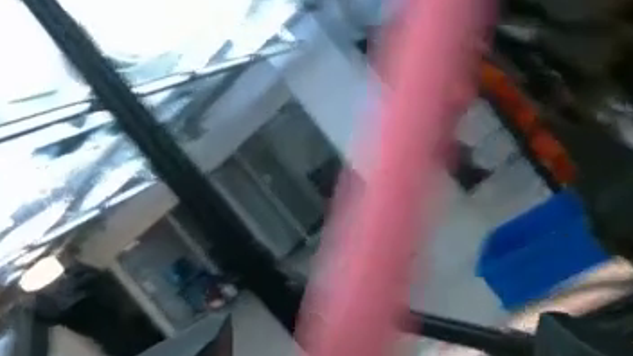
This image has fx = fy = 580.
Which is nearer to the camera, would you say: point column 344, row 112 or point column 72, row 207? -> point column 72, row 207
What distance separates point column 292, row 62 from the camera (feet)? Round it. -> 16 feet
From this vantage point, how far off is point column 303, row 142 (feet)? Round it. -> 16 feet
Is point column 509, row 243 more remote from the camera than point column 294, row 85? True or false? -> false
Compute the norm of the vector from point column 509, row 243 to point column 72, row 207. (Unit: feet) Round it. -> 10 feet
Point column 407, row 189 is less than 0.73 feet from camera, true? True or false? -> true
